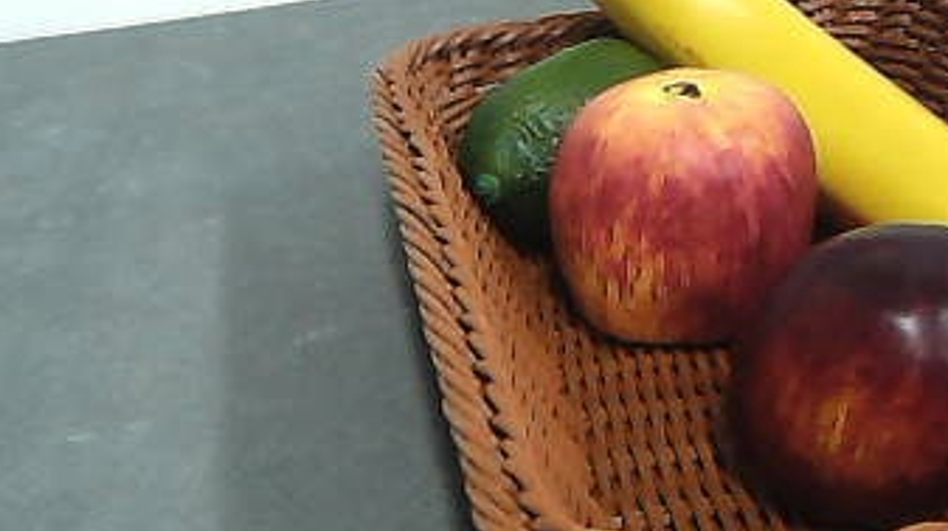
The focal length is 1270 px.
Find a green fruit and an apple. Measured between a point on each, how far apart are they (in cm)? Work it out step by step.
Green fruit: pixel (519, 122), depth ≈ 38.4 cm
Apple: pixel (682, 195), depth ≈ 31.6 cm
Offset in the image plane ≈ 4.4 cm
Depth offset = 38.4 - 31.6 = 6.8 cm
Straight-line distance = sqrt(offset in the image plane^2 + depth offset^2) = sqrt(4.4^2 + 6.8^2) = 8.1 cm
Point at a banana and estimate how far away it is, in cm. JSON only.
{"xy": [893, 164], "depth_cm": 34.9}
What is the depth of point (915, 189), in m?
0.342
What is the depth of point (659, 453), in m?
0.315
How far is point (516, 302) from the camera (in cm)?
35.8
